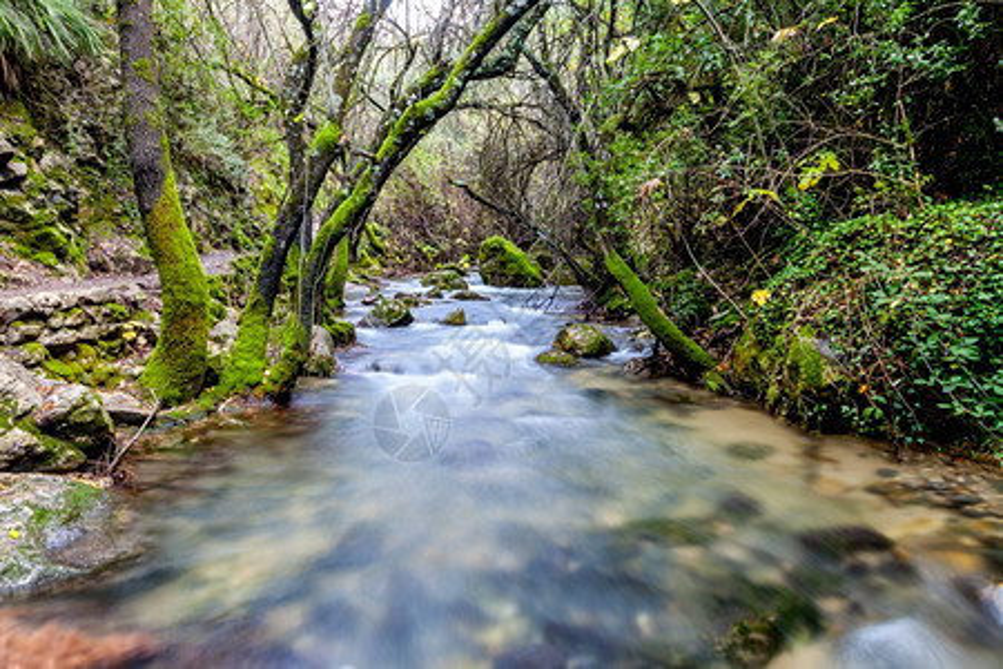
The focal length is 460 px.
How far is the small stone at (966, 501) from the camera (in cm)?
275.0
